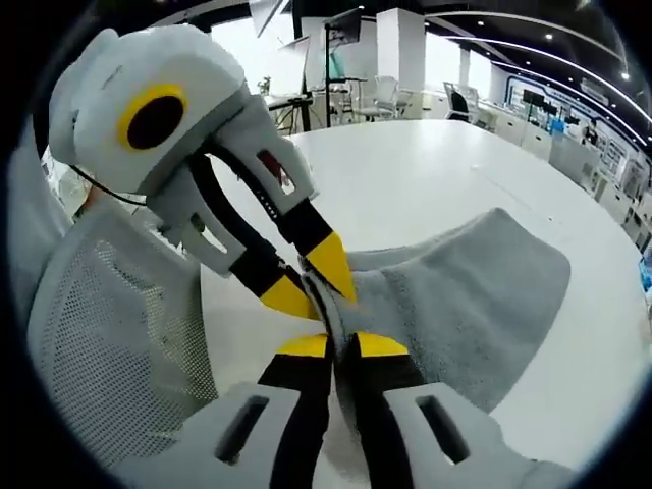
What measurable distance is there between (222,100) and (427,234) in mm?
266

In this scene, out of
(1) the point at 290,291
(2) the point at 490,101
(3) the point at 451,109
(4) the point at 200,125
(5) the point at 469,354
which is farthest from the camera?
(2) the point at 490,101

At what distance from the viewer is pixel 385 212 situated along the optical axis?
304 millimetres

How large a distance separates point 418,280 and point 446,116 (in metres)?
2.394

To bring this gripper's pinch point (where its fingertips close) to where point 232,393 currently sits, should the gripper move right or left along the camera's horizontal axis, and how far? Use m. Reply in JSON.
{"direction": "left", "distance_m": 0.044}

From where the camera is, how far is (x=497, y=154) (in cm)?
52.8

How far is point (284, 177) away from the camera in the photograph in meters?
0.109

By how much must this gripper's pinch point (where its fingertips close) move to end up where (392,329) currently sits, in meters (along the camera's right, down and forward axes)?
(0.035, 0.020, 0.036)

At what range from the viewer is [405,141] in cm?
55.3

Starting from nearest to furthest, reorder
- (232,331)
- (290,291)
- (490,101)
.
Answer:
1. (290,291)
2. (232,331)
3. (490,101)

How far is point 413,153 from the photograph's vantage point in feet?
1.572

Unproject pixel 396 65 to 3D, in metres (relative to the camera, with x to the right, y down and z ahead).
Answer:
(1.143, -3.279, 2.998)

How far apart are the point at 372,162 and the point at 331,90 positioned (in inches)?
82.92

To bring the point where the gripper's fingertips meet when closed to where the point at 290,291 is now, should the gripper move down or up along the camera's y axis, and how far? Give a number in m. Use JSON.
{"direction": "up", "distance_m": 0.026}

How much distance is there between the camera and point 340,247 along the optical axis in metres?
0.119

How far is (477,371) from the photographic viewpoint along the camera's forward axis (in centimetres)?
12.3

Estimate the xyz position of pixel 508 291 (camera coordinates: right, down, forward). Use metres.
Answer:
(0.181, 0.056, 0.168)

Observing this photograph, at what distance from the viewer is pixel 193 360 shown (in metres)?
0.151

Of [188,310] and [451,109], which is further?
[451,109]

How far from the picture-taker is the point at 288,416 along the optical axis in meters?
0.044

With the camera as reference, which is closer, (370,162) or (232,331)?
(232,331)

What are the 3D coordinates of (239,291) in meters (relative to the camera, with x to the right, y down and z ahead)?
(-0.106, 0.059, 0.215)

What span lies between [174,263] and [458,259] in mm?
334

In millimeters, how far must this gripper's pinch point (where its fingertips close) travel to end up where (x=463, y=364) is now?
103

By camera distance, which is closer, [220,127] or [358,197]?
[220,127]

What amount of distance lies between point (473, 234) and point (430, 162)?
27.0 cm

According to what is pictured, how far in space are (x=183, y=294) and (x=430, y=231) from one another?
0.321 m
